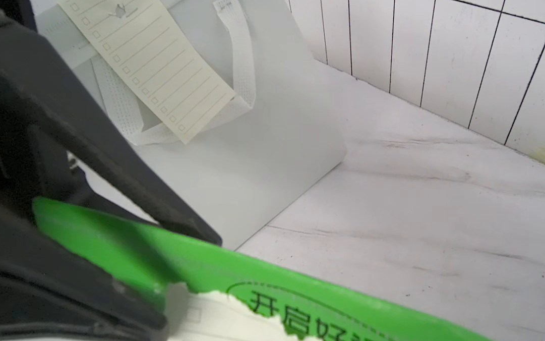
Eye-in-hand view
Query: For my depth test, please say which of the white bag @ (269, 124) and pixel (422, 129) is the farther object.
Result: pixel (422, 129)
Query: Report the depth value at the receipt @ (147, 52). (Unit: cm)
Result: 32.9
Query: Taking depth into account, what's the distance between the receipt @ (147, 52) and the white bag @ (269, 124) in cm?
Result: 12.8
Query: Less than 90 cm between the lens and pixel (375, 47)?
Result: Yes
